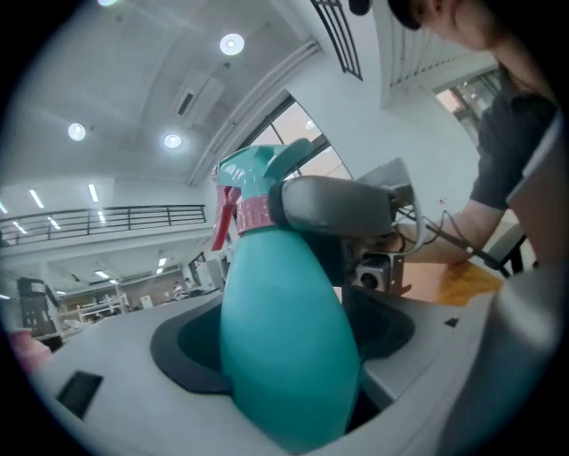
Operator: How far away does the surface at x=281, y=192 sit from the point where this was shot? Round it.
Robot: around 6 centimetres
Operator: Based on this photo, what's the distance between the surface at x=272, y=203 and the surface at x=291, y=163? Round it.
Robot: around 3 centimetres
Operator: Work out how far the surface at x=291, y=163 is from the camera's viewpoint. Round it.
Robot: around 8 centimetres
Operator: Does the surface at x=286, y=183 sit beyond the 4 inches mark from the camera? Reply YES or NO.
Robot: NO
